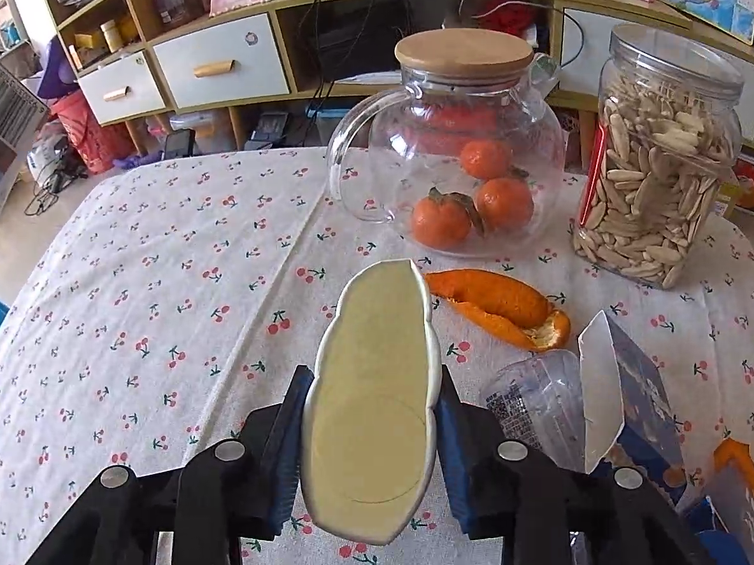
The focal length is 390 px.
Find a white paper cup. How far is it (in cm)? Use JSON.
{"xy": [374, 407], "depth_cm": 10.1}
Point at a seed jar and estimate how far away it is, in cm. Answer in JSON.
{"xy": [661, 172], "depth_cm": 16.7}
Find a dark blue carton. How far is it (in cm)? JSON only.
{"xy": [642, 407], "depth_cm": 12.6}
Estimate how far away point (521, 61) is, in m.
0.181
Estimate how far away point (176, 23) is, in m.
0.757
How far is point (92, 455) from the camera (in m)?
0.195
